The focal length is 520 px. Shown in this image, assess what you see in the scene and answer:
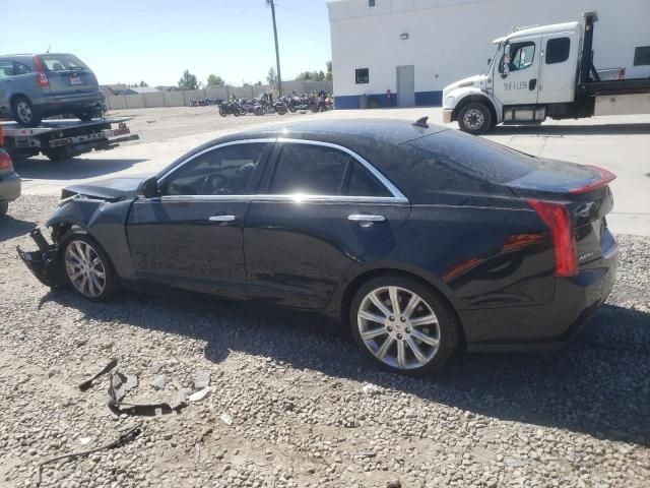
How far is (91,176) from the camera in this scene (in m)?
12.4

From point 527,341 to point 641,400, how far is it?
2.30ft

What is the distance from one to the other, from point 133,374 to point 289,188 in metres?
1.68

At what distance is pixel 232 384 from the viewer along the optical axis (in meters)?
3.38

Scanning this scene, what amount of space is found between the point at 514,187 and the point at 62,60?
14151 mm

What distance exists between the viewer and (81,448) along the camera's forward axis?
2.86 metres

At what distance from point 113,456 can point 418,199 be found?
222 cm

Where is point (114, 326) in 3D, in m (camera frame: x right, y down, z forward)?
(-1.75, 0.69, 4.34)

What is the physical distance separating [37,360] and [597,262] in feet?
12.8

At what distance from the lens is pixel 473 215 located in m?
2.96

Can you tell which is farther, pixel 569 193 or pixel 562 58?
pixel 562 58

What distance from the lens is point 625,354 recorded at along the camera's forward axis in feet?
11.1

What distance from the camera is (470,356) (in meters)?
3.53

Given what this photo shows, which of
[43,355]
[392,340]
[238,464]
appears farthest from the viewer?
[43,355]

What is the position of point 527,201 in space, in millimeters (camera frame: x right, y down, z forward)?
(1119, -233, 2881)

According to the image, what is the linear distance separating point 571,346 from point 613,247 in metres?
0.73

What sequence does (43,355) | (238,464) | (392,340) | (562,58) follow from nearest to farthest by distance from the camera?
(238,464) < (392,340) < (43,355) < (562,58)

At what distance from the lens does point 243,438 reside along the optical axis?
9.42ft

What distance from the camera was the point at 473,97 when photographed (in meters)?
15.7

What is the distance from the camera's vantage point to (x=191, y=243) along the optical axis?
4.02 meters

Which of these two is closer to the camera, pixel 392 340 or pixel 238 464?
pixel 238 464

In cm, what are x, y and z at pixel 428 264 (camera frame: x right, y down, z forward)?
(59, 12, 300)

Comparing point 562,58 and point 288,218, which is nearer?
point 288,218
